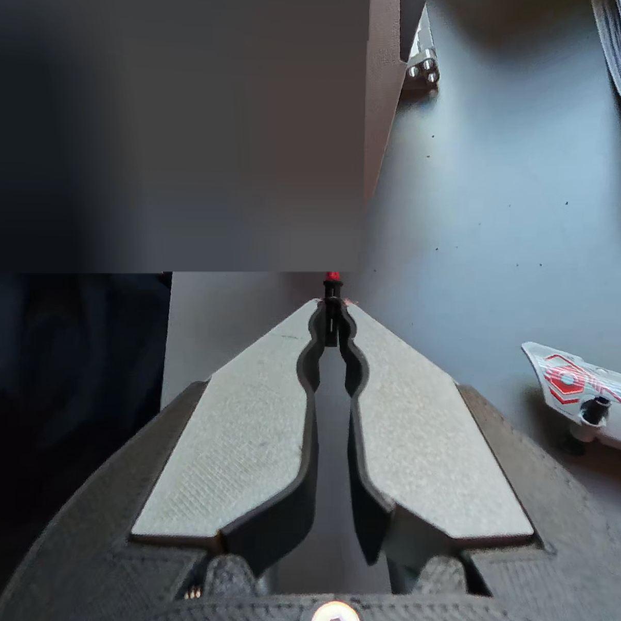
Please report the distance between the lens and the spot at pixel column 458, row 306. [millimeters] Estimated at 171 mm.
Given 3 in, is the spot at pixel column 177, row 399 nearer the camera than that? No.
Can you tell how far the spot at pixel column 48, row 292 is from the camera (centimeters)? Maybe 24.3 cm.
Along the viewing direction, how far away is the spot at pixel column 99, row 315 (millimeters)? Depth: 263 mm.
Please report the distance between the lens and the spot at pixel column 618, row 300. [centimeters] It's about 15.6 cm away.
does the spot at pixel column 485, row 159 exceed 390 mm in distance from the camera No.
